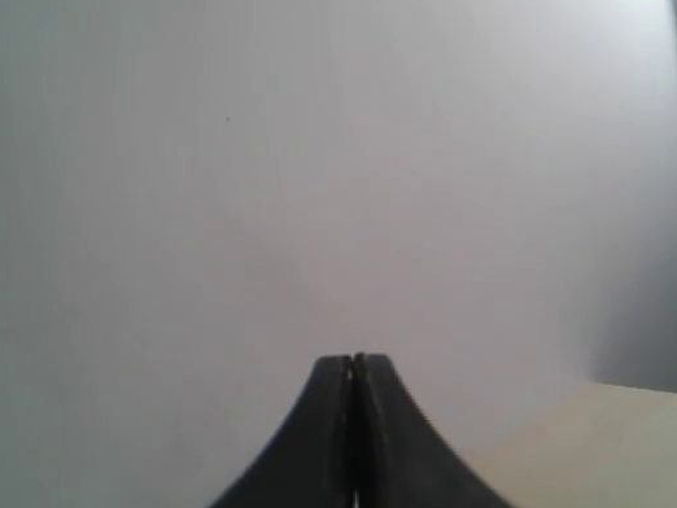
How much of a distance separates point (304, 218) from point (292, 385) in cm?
19.4

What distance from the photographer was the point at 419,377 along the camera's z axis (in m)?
0.859

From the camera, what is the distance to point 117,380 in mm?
627

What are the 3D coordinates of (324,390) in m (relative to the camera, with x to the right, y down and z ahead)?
(-0.002, 0.021, 0.100)

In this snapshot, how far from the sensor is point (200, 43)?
26.28 inches

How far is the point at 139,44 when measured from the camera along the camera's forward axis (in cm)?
63.1

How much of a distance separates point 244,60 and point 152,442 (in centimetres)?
41.2

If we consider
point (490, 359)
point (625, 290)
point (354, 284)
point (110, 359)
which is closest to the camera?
point (110, 359)

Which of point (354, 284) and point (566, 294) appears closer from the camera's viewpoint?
point (354, 284)

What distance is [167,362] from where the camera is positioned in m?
0.657

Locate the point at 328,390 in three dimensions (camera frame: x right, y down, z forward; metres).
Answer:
(-0.001, 0.021, 0.100)

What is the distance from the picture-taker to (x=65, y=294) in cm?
59.8

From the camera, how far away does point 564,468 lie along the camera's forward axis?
33.10 inches

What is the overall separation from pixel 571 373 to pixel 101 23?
859 mm

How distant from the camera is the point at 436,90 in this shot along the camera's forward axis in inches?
34.24

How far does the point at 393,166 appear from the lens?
32.57 inches

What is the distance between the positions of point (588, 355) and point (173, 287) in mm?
738

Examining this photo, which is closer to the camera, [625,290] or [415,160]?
[415,160]

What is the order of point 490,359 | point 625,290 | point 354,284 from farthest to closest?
point 625,290, point 490,359, point 354,284

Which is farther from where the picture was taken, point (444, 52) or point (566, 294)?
point (566, 294)

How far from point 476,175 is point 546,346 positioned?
30.7 centimetres

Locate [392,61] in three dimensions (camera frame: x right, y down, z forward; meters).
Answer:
(0.070, -0.251, 0.823)

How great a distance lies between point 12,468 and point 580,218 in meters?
0.881
